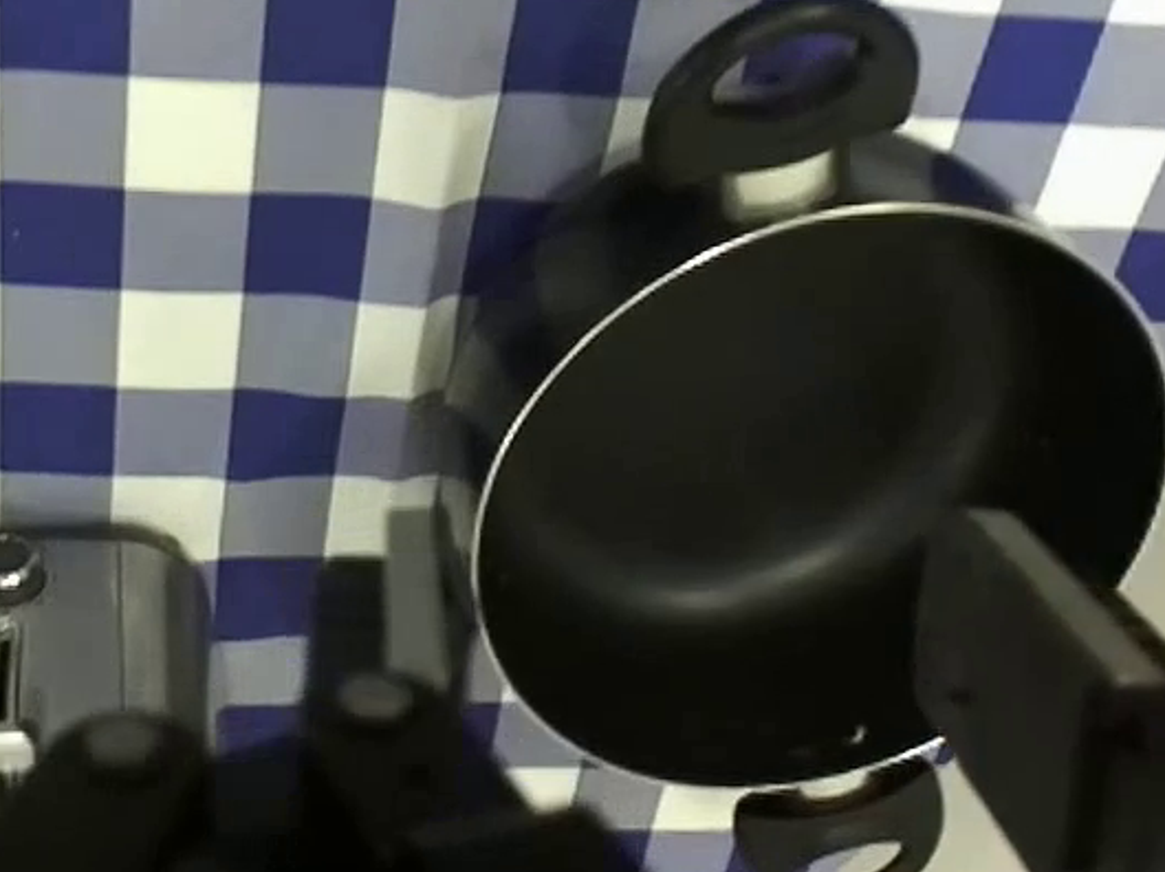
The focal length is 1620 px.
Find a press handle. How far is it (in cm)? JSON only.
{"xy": [798, 829], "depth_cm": 69.5}
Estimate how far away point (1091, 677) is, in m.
0.135
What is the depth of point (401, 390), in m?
0.615
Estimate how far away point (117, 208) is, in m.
0.563
